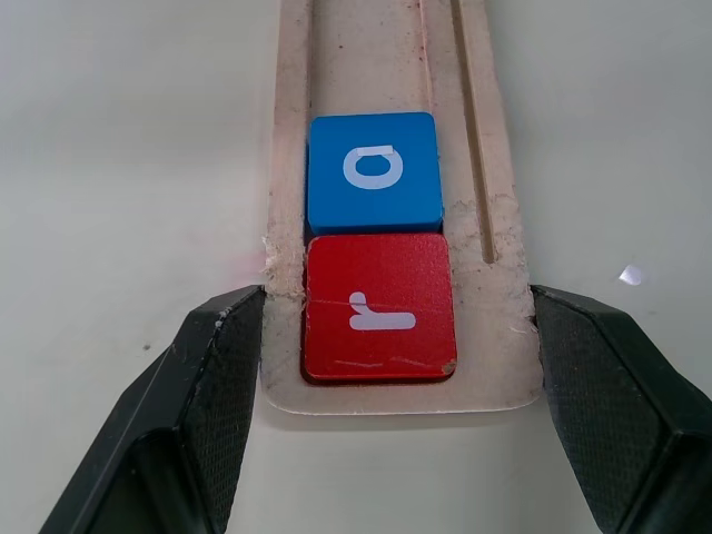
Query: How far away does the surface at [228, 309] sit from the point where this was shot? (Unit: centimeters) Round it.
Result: 8
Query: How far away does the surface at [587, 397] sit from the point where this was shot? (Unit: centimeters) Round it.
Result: 8
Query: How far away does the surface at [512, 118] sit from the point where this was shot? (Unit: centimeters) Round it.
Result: 12
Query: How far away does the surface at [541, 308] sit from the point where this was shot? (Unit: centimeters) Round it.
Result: 10
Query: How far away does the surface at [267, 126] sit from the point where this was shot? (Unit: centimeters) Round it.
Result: 12
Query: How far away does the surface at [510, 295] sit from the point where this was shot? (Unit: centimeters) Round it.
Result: 10
